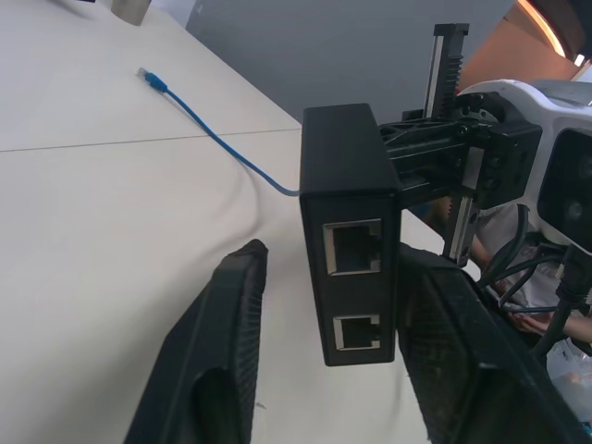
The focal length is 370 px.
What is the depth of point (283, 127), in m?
0.593
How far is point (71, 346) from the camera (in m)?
0.164
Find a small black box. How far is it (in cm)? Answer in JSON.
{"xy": [348, 228], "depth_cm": 8.0}
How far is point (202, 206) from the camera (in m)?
0.301
